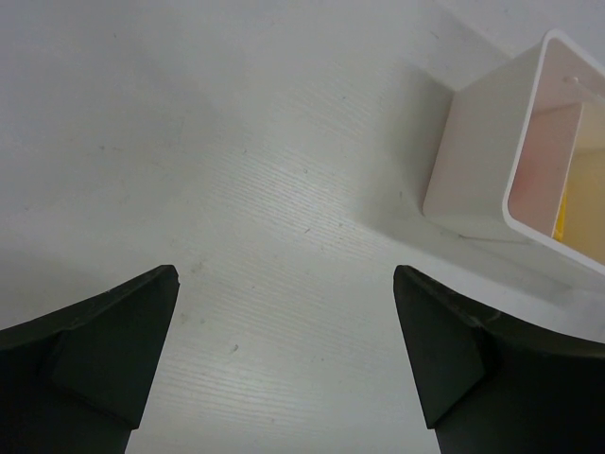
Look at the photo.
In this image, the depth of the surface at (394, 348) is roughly 31.6 centimeters.
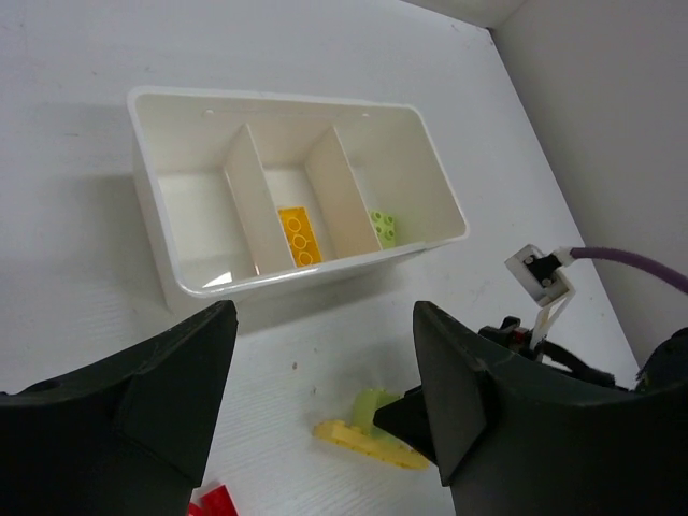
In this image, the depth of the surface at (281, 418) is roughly 33.1 centimeters.
